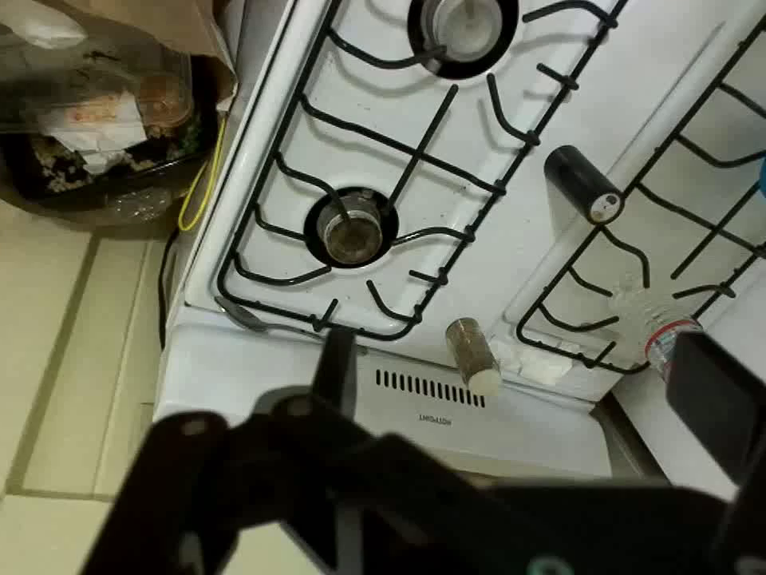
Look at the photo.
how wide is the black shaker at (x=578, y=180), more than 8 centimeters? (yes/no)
no

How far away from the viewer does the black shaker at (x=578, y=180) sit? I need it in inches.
about 21.7 inches

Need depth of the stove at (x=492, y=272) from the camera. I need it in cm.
about 65.9 centimeters

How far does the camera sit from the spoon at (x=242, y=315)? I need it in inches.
about 24.0 inches

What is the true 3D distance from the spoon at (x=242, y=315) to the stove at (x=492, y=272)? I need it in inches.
about 10.9 inches

